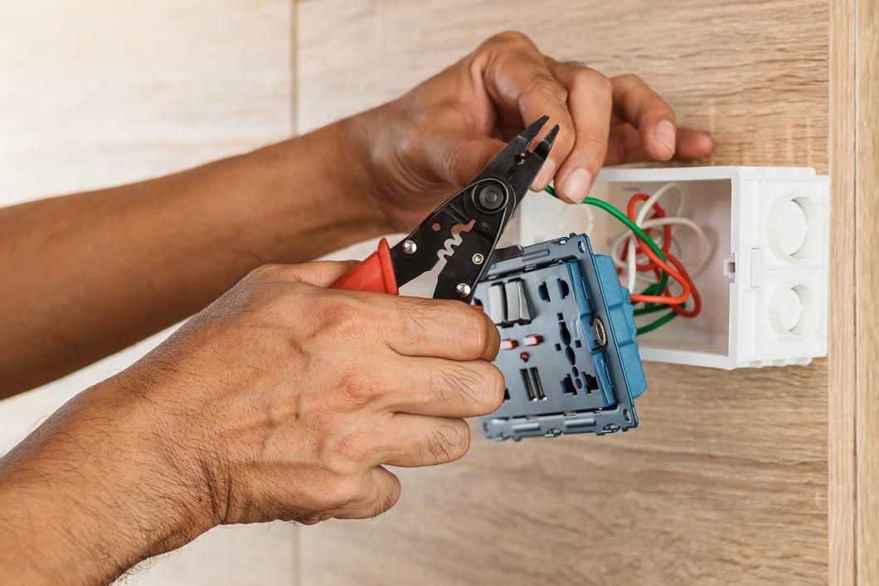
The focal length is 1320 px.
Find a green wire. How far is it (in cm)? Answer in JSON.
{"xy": [655, 250], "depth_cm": 55.4}
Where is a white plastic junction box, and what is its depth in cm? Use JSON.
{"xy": [740, 259], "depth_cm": 52.1}
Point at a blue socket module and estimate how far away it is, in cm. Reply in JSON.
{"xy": [561, 342], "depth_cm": 52.9}
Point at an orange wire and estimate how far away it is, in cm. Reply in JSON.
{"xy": [664, 267], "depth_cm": 54.9}
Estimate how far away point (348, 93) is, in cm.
73.8
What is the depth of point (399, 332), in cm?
47.6
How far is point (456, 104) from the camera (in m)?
0.595
